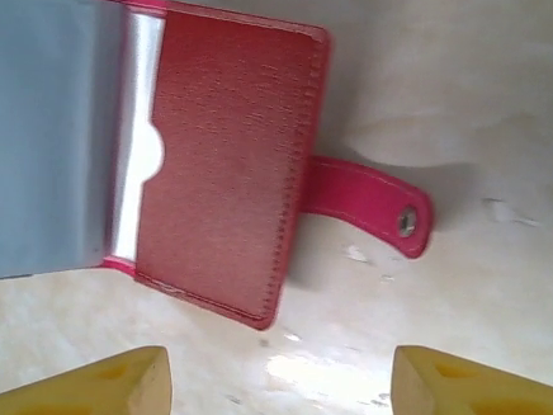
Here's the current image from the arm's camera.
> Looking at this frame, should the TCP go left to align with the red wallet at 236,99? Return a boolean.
True
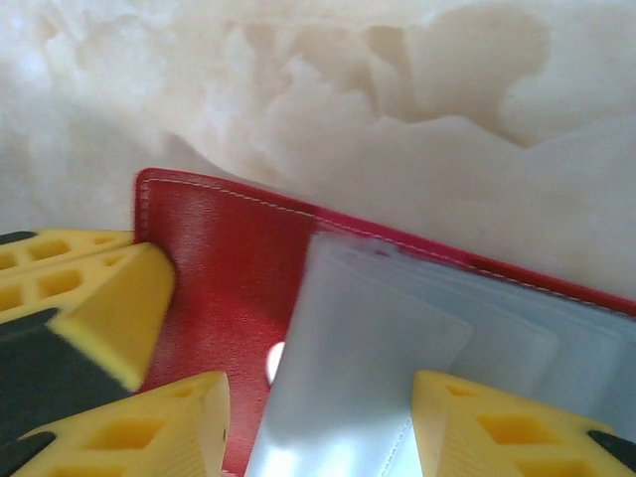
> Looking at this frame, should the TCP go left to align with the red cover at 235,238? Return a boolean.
True
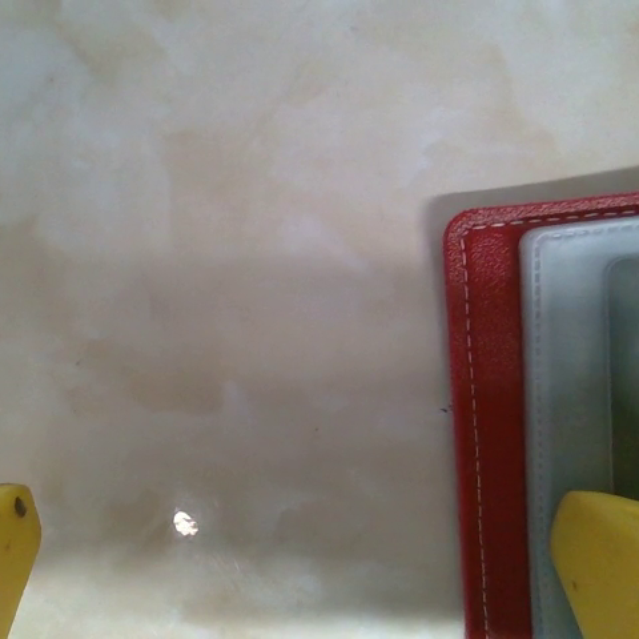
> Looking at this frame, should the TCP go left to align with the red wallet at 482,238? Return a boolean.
False
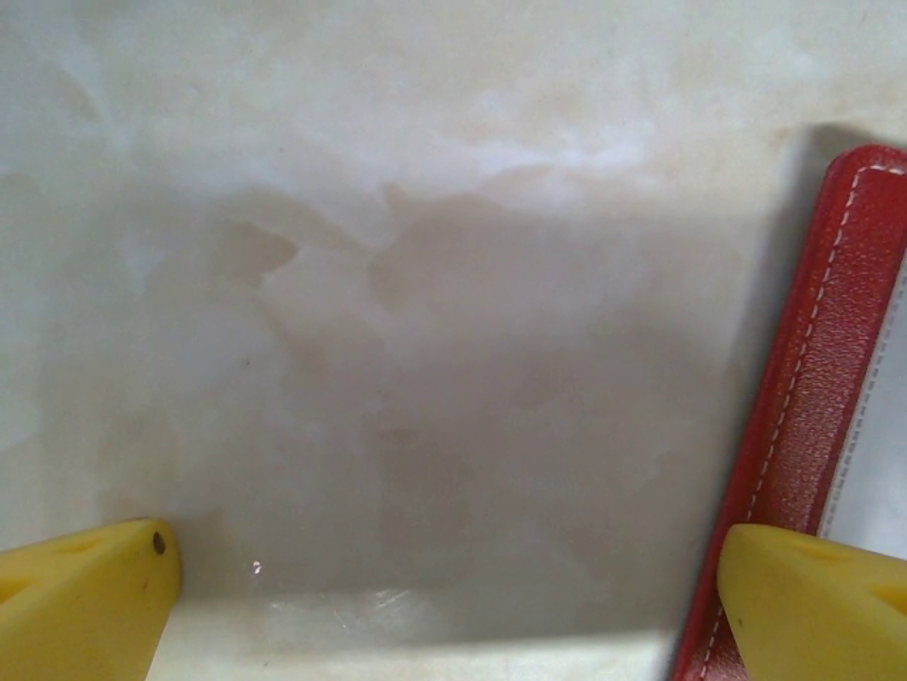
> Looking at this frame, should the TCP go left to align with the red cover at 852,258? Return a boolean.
False
